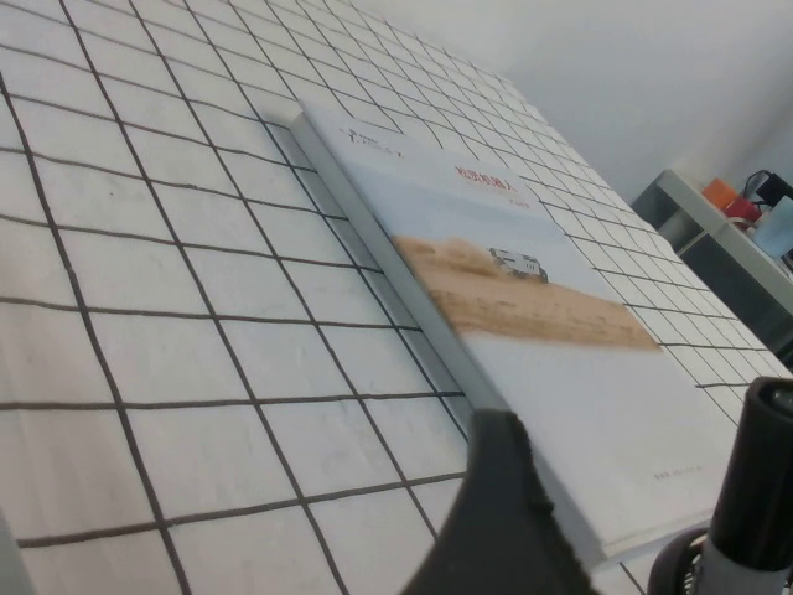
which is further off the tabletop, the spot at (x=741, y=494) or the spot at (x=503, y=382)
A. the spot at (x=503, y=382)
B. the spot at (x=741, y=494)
B
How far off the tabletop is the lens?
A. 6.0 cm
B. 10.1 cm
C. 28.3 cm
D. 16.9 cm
D
